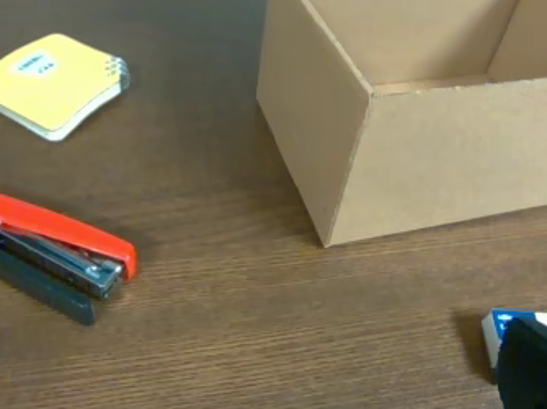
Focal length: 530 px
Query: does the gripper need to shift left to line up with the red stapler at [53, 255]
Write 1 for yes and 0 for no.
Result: 1
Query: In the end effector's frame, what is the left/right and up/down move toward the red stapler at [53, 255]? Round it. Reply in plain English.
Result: The sideways and vertical offset from the gripper's axis to the red stapler at [53, 255] is 9 cm left and 8 cm down.
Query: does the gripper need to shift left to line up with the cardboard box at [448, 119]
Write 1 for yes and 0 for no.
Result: 0
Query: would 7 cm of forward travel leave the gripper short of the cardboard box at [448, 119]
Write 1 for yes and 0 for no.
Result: 1
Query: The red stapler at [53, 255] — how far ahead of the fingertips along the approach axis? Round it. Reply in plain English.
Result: The remaining forward travel before the fingers are even with the red stapler at [53, 255] is 13 cm.
